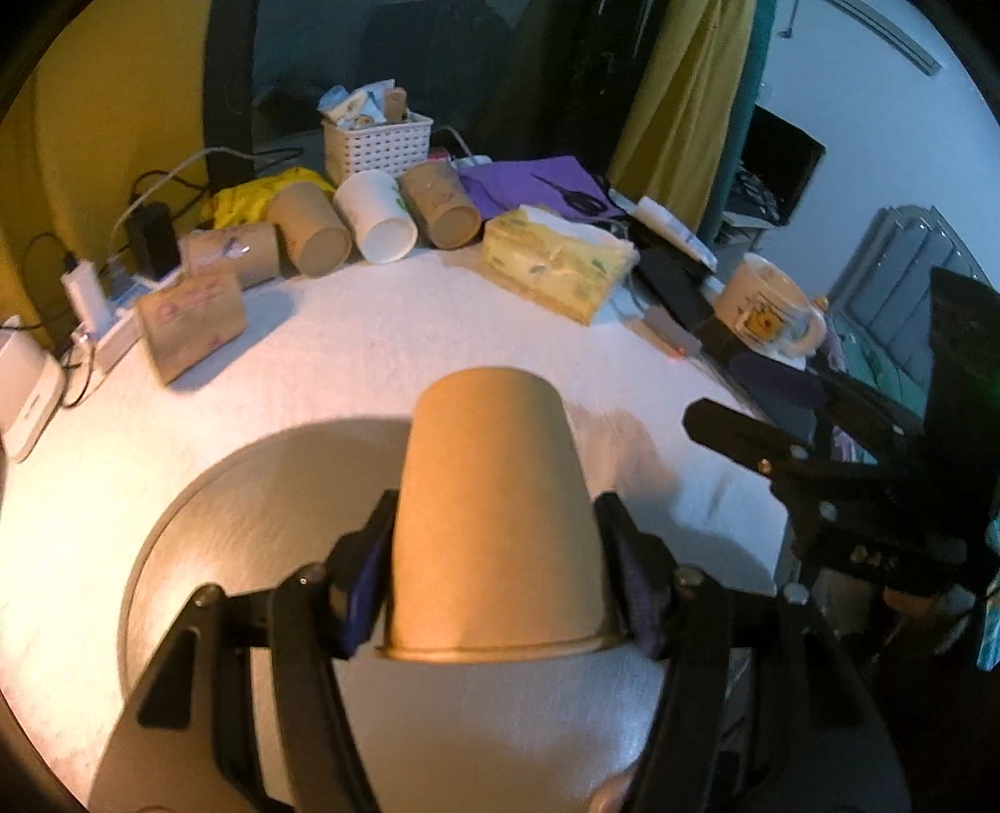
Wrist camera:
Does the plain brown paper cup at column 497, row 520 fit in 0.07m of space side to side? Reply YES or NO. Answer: YES.
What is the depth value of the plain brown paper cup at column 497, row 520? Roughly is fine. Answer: Around 8cm.
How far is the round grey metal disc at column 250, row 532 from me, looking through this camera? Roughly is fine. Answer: Approximately 17cm.
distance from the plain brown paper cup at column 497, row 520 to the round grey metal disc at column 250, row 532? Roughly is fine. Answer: It comes to 16cm.
